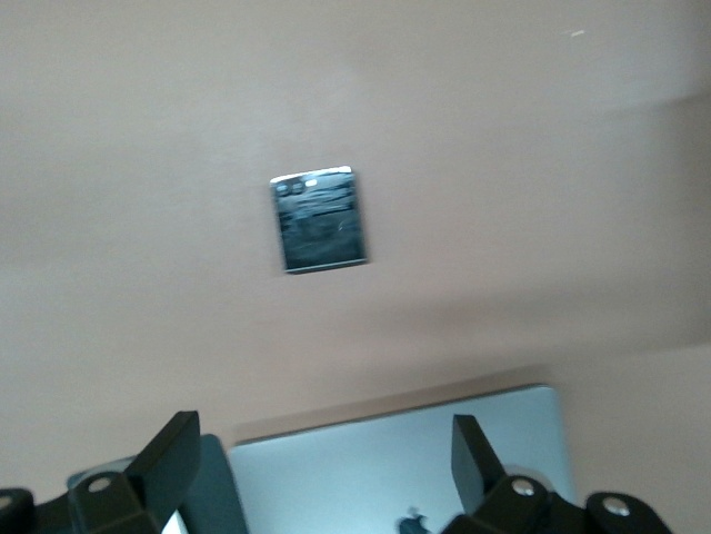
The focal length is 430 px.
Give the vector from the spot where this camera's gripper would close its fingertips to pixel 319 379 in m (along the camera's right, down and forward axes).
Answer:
(-0.025, 0.043, 0.234)

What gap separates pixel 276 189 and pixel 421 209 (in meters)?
0.130

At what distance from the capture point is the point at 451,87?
1.203 ft

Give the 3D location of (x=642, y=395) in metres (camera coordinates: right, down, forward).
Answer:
(0.258, 0.115, 0.387)

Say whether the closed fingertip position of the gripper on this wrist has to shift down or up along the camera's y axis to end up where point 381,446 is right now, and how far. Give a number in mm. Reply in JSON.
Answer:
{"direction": "down", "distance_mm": 103}

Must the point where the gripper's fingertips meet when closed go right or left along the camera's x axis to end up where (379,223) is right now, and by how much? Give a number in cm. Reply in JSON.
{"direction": "right", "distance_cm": 2.9}

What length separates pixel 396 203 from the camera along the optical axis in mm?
379

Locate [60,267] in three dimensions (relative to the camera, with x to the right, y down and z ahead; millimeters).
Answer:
(-278, -1, 398)

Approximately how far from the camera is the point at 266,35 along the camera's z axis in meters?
0.369

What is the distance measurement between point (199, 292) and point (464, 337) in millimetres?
246

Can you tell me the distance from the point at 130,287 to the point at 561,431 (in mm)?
415

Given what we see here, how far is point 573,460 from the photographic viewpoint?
15.58 inches

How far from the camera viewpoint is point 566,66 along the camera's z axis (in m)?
0.361

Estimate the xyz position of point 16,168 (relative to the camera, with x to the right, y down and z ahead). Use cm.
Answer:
(-31.4, -9.2, 39.0)

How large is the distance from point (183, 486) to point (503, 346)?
31.3 cm

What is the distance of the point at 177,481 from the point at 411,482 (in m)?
0.312

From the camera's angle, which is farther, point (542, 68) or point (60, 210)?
point (60, 210)

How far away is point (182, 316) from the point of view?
1.303 feet

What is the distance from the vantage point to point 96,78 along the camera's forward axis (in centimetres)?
37.9

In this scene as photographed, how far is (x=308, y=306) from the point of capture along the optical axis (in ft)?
1.283

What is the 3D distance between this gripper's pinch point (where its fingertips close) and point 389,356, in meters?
0.233

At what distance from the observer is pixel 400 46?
0.365 m

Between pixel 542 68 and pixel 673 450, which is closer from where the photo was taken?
pixel 542 68

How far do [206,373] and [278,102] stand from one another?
10.03 inches
